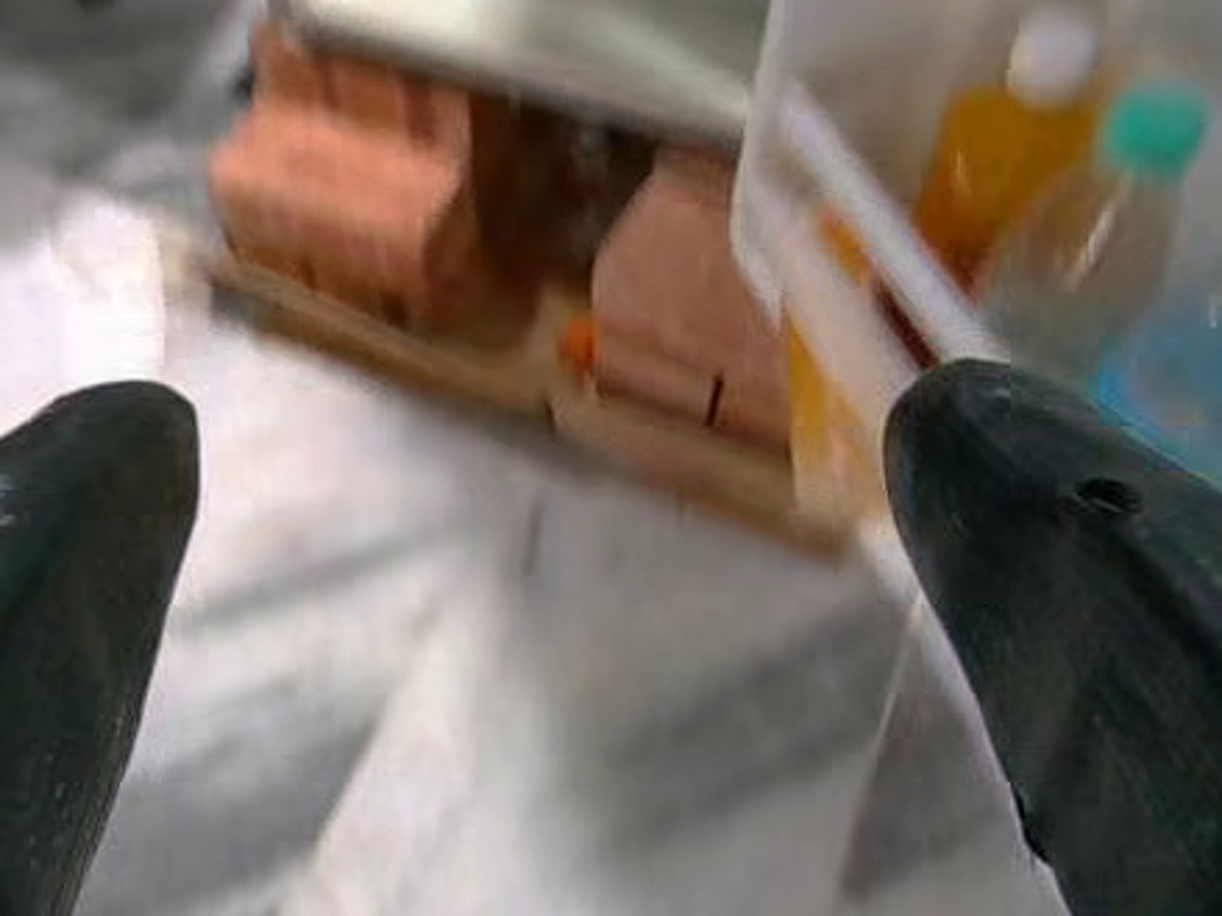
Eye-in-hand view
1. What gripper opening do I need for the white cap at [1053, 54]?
Around 0.029 m.
